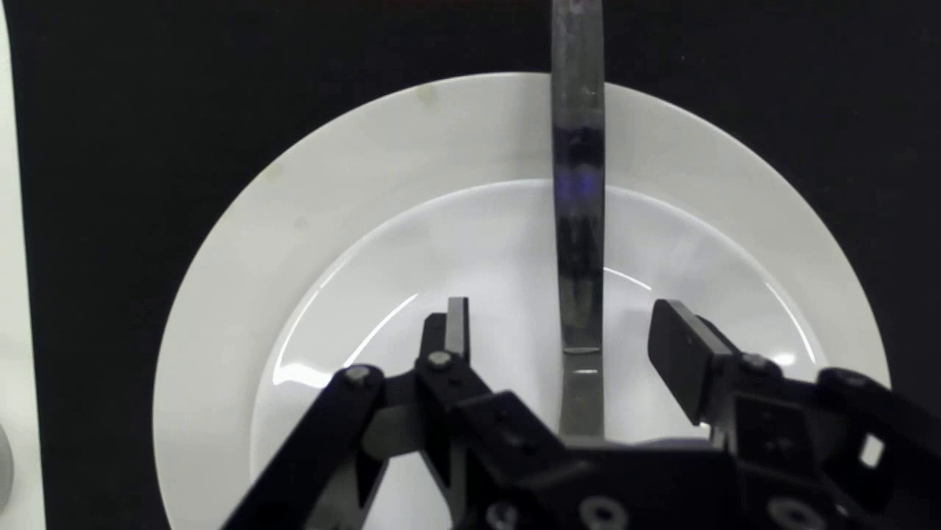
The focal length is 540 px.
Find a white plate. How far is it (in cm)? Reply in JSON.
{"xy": [213, 324], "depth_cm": 17.9}
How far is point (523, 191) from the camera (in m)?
0.17
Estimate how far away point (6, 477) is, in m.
0.21
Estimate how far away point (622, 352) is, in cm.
18.4
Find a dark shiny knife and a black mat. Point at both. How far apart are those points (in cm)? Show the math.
Dark shiny knife: pixel (579, 220), depth ≈ 15.6 cm
Black mat: pixel (96, 220), depth ≈ 19.6 cm
Difference in the image plane ≈ 16.8 cm
Depth difference = 19.6 − 15.6 = 4.0 cm
Distance = √(difference in the image plane² + depth difference²) = √(16.8² + 4.0²) = 17.3 cm
